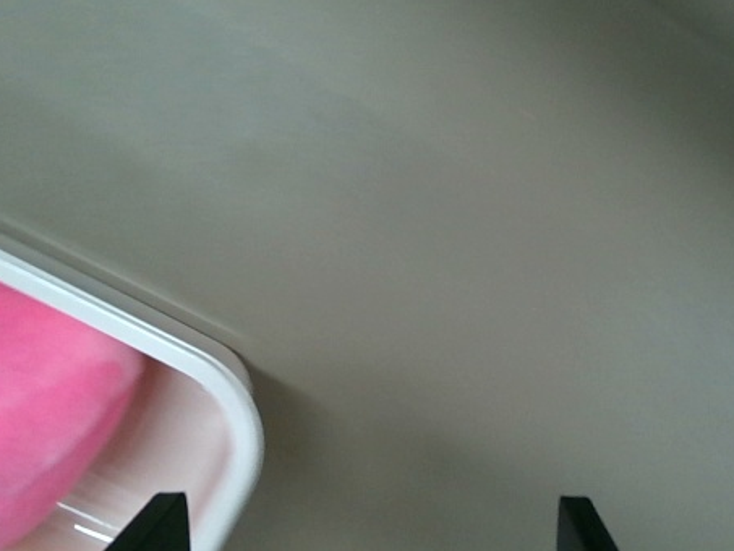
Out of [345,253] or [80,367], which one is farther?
[345,253]

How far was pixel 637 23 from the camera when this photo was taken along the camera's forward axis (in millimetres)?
483

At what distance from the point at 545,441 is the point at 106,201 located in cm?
39.1

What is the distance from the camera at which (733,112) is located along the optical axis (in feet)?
1.600

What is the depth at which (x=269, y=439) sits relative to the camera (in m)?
0.499

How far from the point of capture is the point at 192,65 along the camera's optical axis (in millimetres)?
481

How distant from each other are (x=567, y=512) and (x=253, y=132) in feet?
1.331

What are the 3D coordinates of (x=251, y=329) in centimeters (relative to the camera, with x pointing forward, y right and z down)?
(49.3, -8.8, 4.2)

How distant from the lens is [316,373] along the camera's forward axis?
49.6 cm

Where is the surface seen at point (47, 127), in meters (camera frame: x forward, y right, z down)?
(0.483, -0.234, -0.109)

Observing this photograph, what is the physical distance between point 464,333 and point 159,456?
24.6cm

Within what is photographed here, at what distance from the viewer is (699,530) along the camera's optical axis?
50.8cm

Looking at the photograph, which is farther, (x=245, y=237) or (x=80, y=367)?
(x=245, y=237)

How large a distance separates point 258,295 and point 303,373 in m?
0.070

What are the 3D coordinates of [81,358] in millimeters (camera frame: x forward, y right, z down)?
(410, -179, 53)

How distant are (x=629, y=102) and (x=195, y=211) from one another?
35.1 centimetres

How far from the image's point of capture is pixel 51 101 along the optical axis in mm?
482

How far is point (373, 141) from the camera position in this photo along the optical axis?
19.15 inches

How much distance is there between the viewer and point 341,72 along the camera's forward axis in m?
0.483

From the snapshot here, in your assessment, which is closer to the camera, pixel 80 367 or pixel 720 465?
pixel 80 367

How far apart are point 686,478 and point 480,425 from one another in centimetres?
18.6
